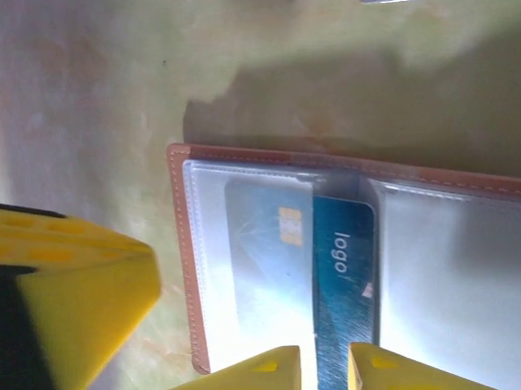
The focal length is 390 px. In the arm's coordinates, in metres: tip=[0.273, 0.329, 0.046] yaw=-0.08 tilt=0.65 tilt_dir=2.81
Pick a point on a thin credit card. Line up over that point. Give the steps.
Thin credit card: pixel (344, 292)
Spot straight below the gripper: (362, 328)
Error right in the picture ~ -0.005 m
Error up in the picture ~ 0.010 m
Picture right, in the arm's axes = (cos(yaw), sin(yaw)) = (cos(-0.08), sin(-0.08)) = (0.997, -0.080)
Picture up, in the arm's axes = (-sin(yaw), cos(yaw)) = (0.080, 0.997)
Move = error right * picture right + error up * picture up = -0.005 * (0.997, -0.080) + 0.010 * (0.080, 0.997) = (-0.004, 0.010) m
New position = tip + move = (0.273, 0.329) + (-0.004, 0.010) = (0.269, 0.339) m
Distance to move = sqrt((-0.004)**2 + 0.010**2) = 0.011 m
Already lined up (within 0.02 m)? 0.011 < 0.02, so yes
